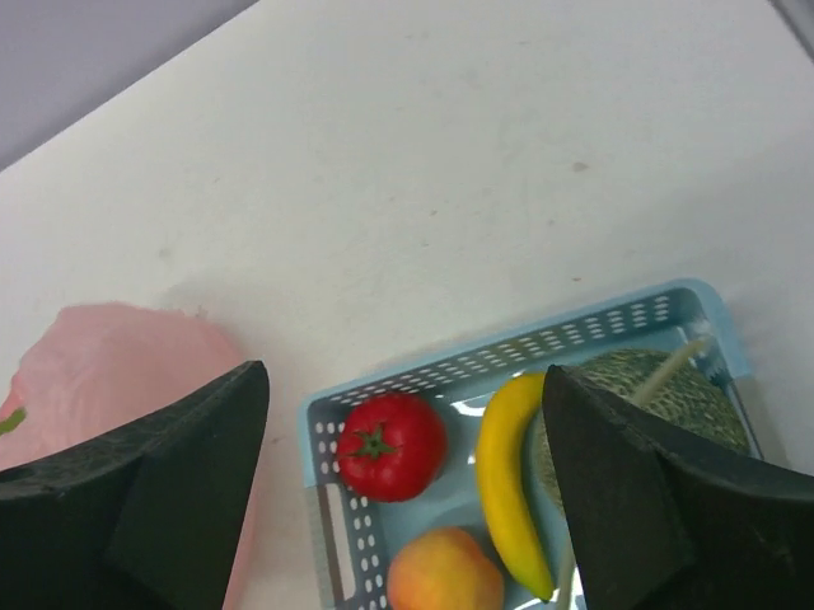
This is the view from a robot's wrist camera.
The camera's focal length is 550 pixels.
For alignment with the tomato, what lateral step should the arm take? left: 1.1 cm
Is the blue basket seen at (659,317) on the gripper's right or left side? right
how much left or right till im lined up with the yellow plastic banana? right: 7.5 cm
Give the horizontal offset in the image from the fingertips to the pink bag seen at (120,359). left: 23.6 cm
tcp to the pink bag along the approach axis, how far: 17.2 cm
